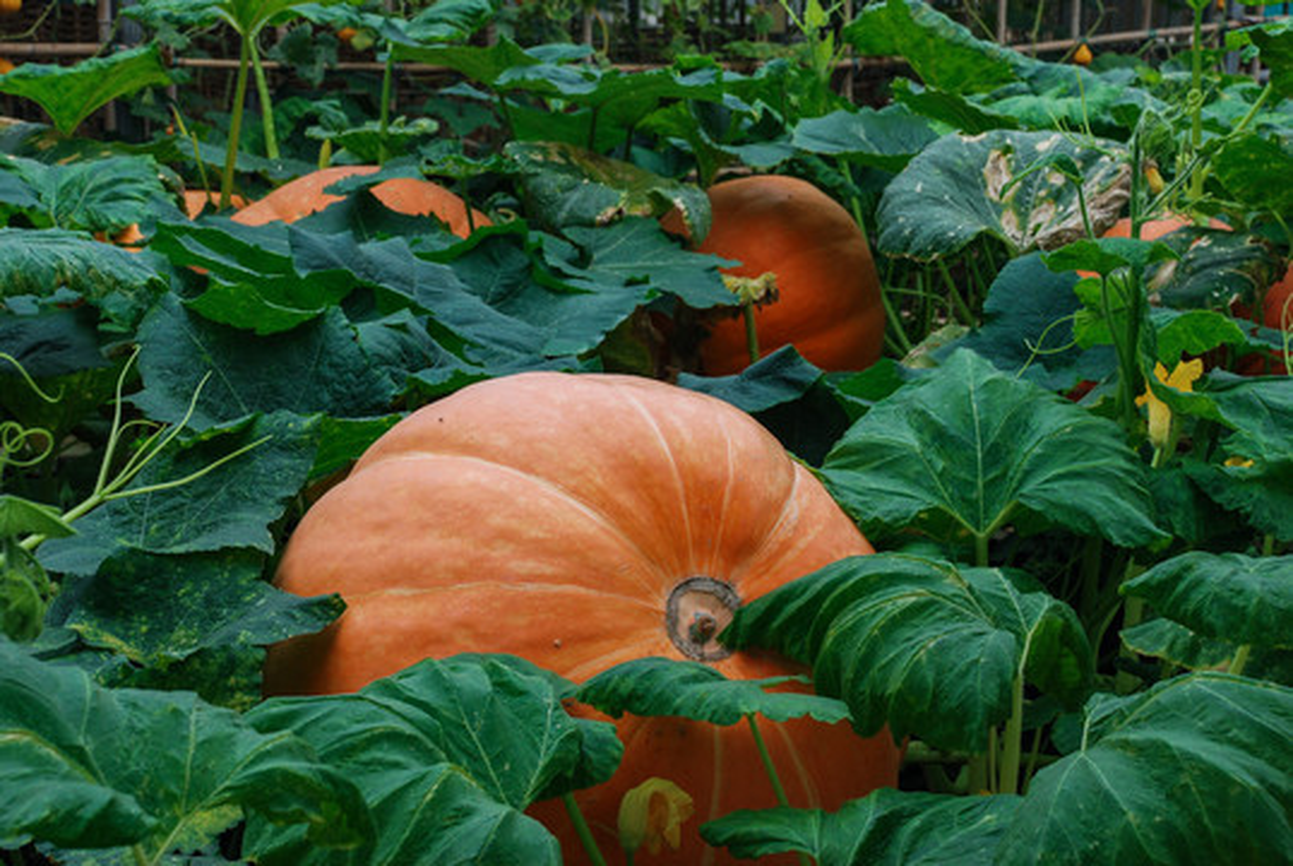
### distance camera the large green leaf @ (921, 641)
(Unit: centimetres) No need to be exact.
I'd estimate 163 cm.

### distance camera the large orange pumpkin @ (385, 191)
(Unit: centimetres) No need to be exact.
I'd estimate 337 cm.

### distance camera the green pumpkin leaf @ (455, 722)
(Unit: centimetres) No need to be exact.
I'd estimate 156 cm.

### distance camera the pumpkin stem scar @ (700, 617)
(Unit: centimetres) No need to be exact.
I'd estimate 186 cm.

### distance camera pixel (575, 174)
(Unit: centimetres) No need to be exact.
I'd estimate 321 cm.

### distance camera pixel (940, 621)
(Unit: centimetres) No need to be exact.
I'd estimate 166 cm.

